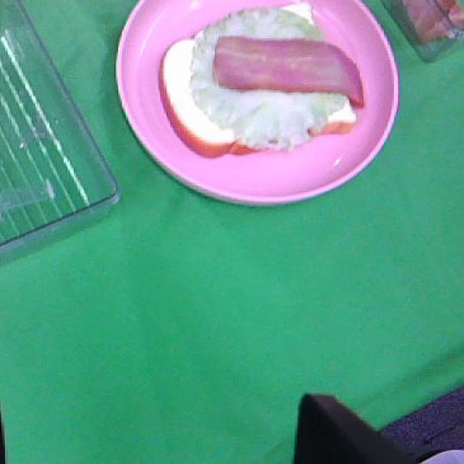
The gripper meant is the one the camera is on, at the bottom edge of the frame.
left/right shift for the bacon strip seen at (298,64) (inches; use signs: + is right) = 4.6
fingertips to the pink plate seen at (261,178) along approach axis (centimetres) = 36.3
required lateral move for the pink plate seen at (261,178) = right
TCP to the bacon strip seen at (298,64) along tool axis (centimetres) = 39.4
